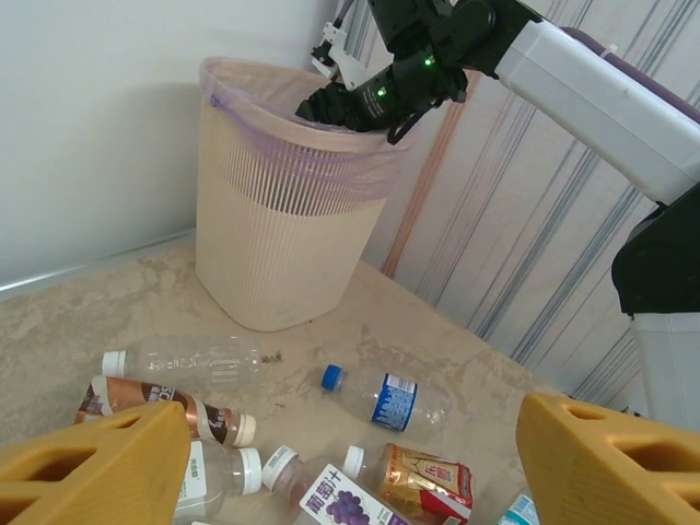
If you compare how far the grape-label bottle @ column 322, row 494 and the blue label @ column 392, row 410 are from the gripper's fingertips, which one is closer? the grape-label bottle
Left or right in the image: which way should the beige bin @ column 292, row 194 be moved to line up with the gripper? right
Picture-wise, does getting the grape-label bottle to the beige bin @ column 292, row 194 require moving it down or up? up
